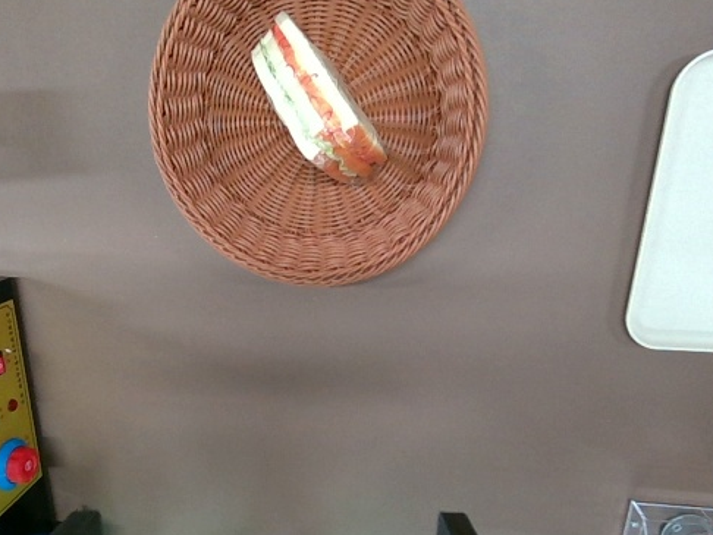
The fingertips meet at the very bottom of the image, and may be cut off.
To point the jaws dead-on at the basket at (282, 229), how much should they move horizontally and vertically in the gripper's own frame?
It's 0.019 m left and 0.092 m up.
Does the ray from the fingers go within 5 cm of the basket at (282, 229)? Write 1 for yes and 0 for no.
0
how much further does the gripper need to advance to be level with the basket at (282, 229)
The basket at (282, 229): 0.420 m.
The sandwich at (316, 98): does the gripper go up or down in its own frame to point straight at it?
It's up in the gripper's frame.
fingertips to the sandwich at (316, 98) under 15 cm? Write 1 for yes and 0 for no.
0
